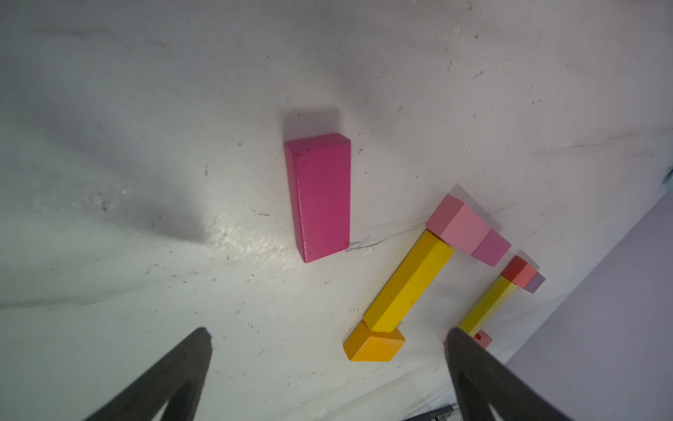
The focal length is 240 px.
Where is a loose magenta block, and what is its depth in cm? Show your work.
Pixel: (319, 197)
Edges: (316, 136), (331, 254)
Apparent size = √((331 - 316)² + (254 - 136)²) = 119 px
Physical size ≈ 6.0 cm
Distance from the camera = focal length × physical size / apparent size = 240 × 6.0 / 119 = 12.1 cm
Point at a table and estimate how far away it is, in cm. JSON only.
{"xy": [146, 109], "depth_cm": 8.4}
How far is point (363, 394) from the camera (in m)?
0.292
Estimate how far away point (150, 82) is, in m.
0.082
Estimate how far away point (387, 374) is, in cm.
29.5
